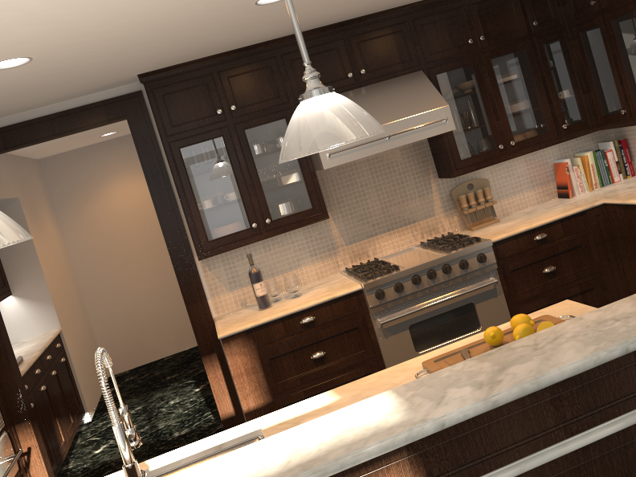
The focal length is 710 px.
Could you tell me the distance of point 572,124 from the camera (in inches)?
200

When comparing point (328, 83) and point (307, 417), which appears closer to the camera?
point (307, 417)

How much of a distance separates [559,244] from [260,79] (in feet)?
7.57

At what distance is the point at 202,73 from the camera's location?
4.57 metres

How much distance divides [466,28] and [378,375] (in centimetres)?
300

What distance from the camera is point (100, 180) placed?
8185 millimetres

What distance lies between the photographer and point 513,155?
5007 millimetres

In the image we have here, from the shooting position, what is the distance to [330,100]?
190 cm

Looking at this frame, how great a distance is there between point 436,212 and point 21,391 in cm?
308

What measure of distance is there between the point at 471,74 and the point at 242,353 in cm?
247

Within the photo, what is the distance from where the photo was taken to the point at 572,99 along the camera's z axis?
5071 millimetres

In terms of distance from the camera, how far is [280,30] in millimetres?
4362

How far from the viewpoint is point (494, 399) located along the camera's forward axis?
1.81 metres

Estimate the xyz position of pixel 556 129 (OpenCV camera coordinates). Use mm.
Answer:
(1742, -790, 5056)

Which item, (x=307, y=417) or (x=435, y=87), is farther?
(x=435, y=87)

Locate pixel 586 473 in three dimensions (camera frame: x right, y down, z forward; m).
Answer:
(0.71, 0.62, 1.90)

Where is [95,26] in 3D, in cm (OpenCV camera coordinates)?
(-95, -91, 301)

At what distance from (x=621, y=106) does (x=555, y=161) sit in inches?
28.5

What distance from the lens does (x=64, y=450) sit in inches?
227

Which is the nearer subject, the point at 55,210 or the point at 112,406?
the point at 112,406

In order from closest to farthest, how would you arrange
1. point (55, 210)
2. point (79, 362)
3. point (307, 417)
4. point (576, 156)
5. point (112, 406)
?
point (112, 406)
point (307, 417)
point (576, 156)
point (79, 362)
point (55, 210)

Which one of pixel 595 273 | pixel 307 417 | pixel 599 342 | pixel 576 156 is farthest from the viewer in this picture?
pixel 576 156

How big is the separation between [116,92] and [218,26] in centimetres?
133
